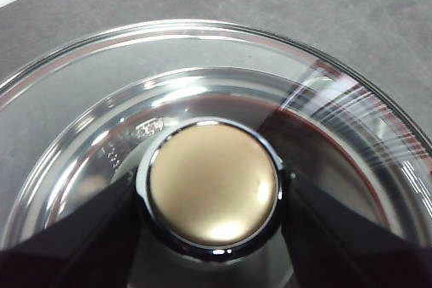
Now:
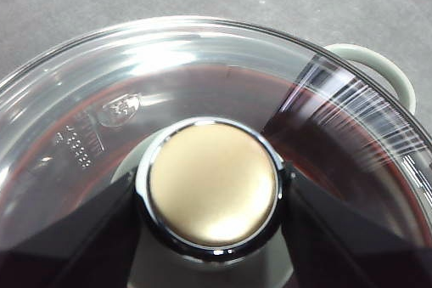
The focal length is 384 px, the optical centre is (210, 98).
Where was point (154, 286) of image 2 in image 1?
moved
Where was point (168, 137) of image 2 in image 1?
moved
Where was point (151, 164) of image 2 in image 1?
moved
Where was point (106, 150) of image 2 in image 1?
hidden
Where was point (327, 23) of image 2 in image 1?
hidden
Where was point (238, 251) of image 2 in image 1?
moved
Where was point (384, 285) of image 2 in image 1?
on the gripper
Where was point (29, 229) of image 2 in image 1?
hidden
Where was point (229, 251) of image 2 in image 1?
moved
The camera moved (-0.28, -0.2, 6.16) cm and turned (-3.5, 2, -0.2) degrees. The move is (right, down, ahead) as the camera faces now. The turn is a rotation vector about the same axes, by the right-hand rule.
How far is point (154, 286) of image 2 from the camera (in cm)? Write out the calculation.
Match in image 1: it moved, so can't triangulate
Depth by eye ≈ 11.4 cm
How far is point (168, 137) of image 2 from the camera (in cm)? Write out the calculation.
Match in image 1: it moved, so can't triangulate
Depth by eye ≈ 11.5 cm
